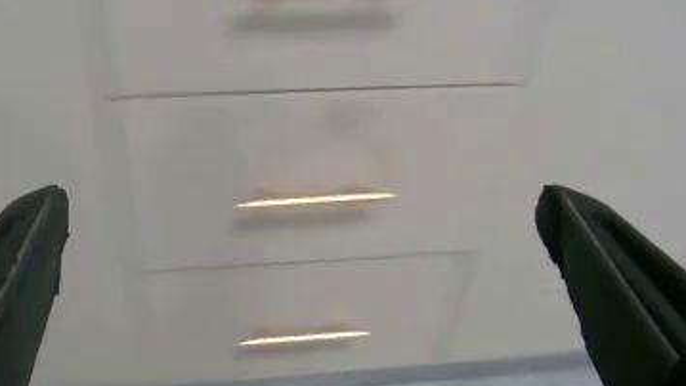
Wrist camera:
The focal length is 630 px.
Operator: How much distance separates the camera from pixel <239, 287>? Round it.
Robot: Looks like 31 inches.
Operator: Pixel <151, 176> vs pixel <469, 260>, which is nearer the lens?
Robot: Pixel <151, 176> sits closer.
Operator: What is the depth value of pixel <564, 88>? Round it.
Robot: Somewhere near 28 inches.
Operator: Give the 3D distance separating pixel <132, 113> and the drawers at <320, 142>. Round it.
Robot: The distance is about 8 inches.
